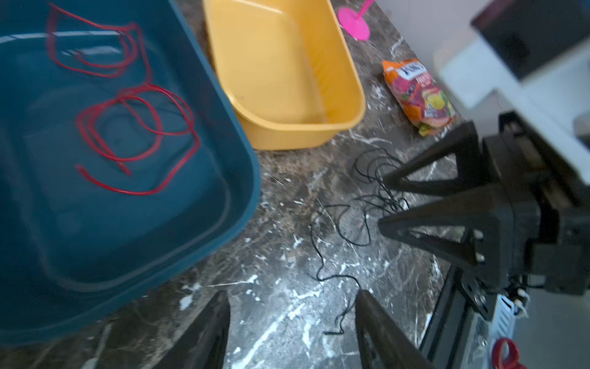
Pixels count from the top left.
[request] how far do my fingers have to go to hit the yellow plastic tray located at <287, 76>, each way
Use inches. Reply in plain English.
[reply] Should be 0.1 inches to the left, 3.3 inches up and 10.1 inches forward.
[request] If we only count the gripper's forward direction, how far is the blue tray located at <93, 245> from the fingertips (inches)? Reply in plain English.
[reply] 2.3 inches or so.
[request] The distance from the gripper fingertips to the candy bag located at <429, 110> is what (inches)? Reply in plain English.
[reply] Distance is 15.5 inches.
[request] Work out how far left or right the blue tray located at <93, 245> is from the claw. Use inches. Reply in plain English.
[reply] 5.8 inches to the left, more or less.
